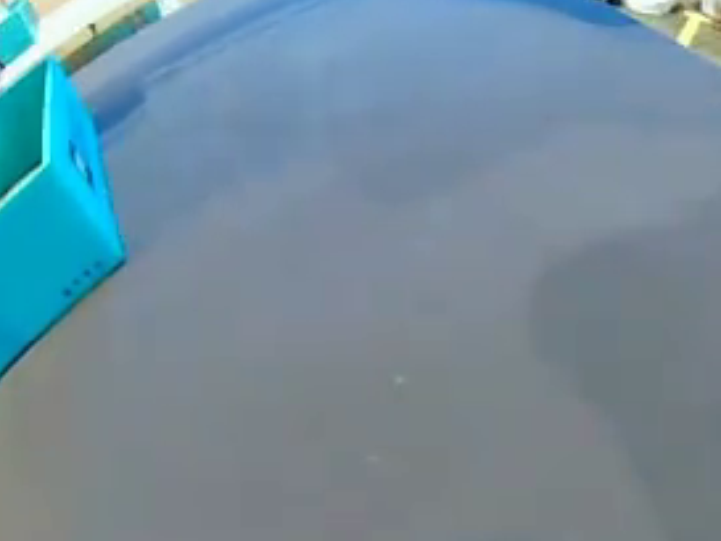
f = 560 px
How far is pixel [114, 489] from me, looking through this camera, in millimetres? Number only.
376
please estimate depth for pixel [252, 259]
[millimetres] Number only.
471
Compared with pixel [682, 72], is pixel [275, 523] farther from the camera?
No
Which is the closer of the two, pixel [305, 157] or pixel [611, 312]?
pixel [611, 312]
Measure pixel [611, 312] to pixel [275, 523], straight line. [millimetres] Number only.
266
